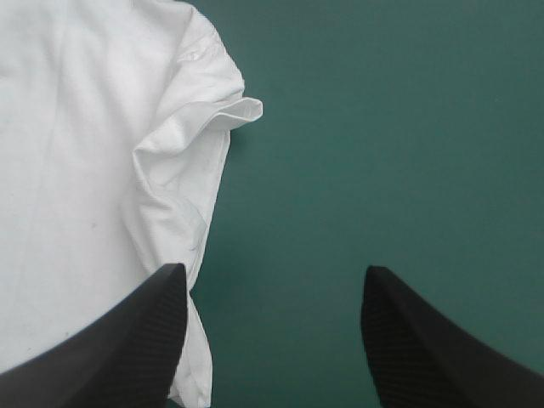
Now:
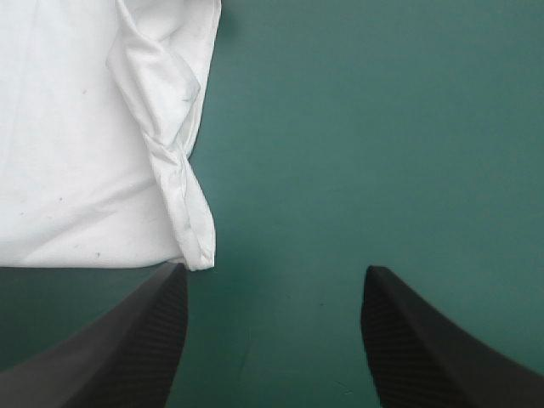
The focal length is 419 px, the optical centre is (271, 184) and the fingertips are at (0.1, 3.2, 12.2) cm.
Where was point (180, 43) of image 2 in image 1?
[189, 176]
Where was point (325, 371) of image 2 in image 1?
out of view
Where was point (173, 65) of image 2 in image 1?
[183, 218]
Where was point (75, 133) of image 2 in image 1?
[83, 268]
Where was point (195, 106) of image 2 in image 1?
[200, 247]
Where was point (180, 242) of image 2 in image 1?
[180, 390]
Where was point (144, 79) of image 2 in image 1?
[155, 236]
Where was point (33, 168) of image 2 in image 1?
[41, 303]
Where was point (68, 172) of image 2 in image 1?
[74, 306]
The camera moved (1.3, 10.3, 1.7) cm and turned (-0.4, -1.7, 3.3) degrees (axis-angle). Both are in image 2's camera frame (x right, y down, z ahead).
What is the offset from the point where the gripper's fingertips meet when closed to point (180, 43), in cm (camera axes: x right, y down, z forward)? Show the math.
Match in image 1: (189, 176)
Lens distortion: small
With the camera's turn undone = (189, 176) rotated by (0.4, 1.7, -3.3) degrees = (201, 177)
Disparity in y = 177 - 43 = 134 px
Pixels from centre = 177 - 184 = -7 px
Depth = (focal length * move down - pixels from centre * move ahead) / disparity = (419 * 10.3 - (-7) * 1.7) / 134 = (4315.7 - (-11.9)) / 134 = 4327.6 / 134 = 32.3 cm
Right of the camera = (x - centre x) * depth / focal length = (180 - 271) * 32.3 / 419 = -7.0 cm
Down from the camera = (y - centre y) * depth / focal length = (43 - 184) * 32.3 / 419 = -10.9 cm
From the fingertips = (right, down, depth) - fingertips = (-7.0, -10.9, 32.3) - (0.1, 3.2, 12.2) = (-7.1, -14.1, 20.1) cm
Between the fingers? no
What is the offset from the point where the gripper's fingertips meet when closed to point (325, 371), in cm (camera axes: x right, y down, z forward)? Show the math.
Match in image 1: out of view, so can't triangulate
Depth ≈ 30.4 cm
Right of the camera ≈ 3.9 cm
Down from the camera ≈ 13.4 cm
From the fingertips = (right, down, depth) - fingertips = (3.9, 13.4, 30.4) - (0.1, 3.2, 12.2) = (3.8, 10.2, 18.2) cm
Between the fingers? no
